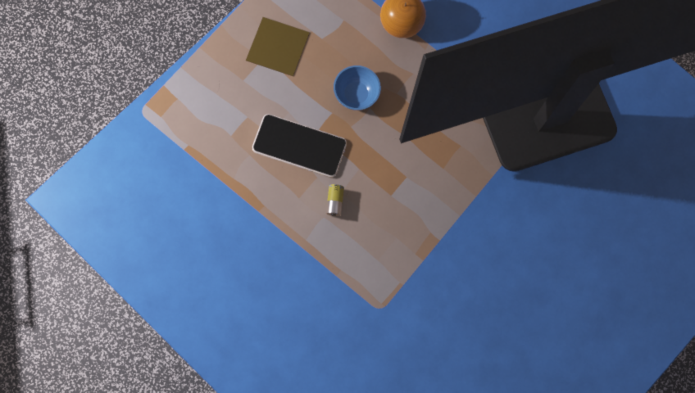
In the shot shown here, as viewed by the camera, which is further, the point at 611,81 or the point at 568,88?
the point at 611,81

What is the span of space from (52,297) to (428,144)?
43.14 inches

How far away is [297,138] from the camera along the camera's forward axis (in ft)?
5.39

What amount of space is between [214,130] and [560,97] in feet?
1.94

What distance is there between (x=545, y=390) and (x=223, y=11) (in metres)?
1.38

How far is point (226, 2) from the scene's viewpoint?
2470mm

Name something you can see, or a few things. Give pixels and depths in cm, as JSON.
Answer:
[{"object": "bowl", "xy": [356, 88], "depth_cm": 167.4}, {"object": "battery", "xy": [334, 200], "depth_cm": 159.9}]

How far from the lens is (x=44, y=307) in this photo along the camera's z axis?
2.26 metres

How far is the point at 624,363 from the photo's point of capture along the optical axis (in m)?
1.57

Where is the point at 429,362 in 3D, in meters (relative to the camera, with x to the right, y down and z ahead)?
(0.136, 0.274, 1.563)

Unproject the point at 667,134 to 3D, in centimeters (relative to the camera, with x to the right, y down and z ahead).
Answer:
(56.8, -11.0, 167.7)

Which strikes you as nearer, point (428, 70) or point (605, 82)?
point (428, 70)

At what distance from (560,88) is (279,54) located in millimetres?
504

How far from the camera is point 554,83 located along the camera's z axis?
4.910ft

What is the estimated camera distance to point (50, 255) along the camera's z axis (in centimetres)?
228.9

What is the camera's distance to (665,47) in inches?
59.66

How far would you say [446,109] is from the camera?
143.6cm

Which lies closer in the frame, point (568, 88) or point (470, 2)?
point (568, 88)
